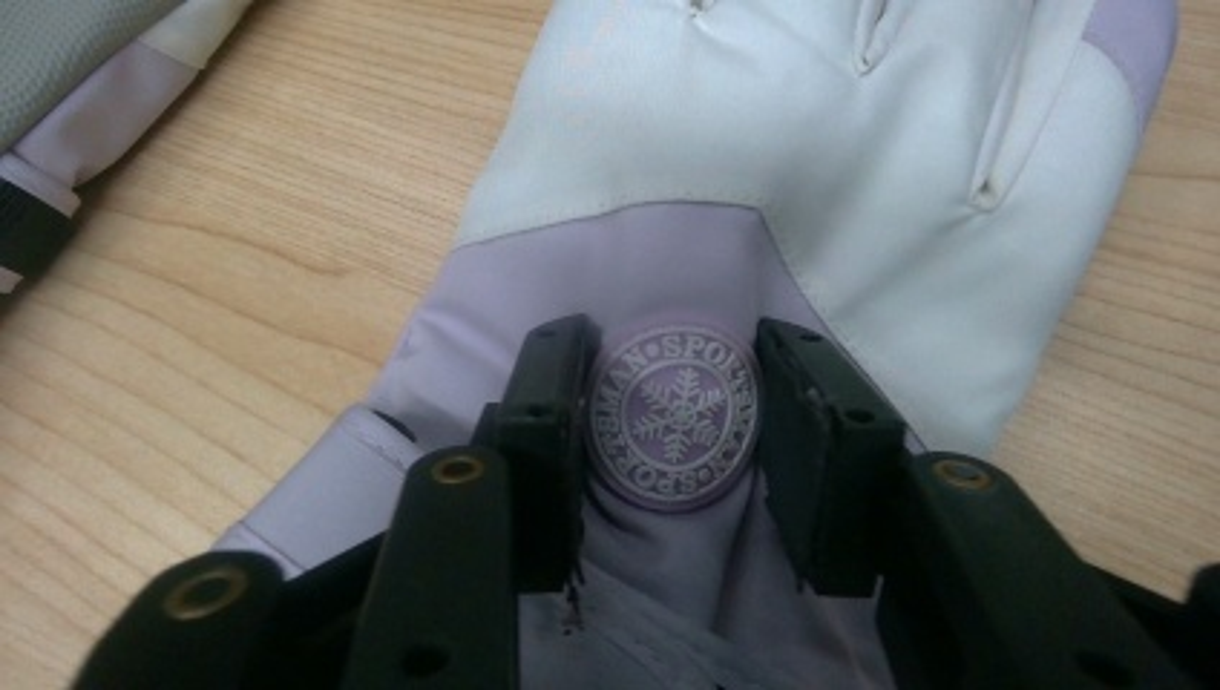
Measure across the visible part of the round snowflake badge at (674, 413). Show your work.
True size ≈ 2.7 cm
Edge pixels: (674, 326), (674, 510)
Size in pixels = 510 - 326 = 184 px
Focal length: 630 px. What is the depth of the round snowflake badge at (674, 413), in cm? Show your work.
Distance from the camera = focal length × true size / size in pixels = 630 × 2.7 / 184 = 9.2 cm
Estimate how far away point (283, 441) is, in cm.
12.8
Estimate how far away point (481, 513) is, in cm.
6.1
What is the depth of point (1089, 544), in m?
0.110
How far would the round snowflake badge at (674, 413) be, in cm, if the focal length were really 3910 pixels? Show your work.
Distance from the camera = focal length × true size / size in pixels = 3910 × 2.7 / 184 = 57.4 cm
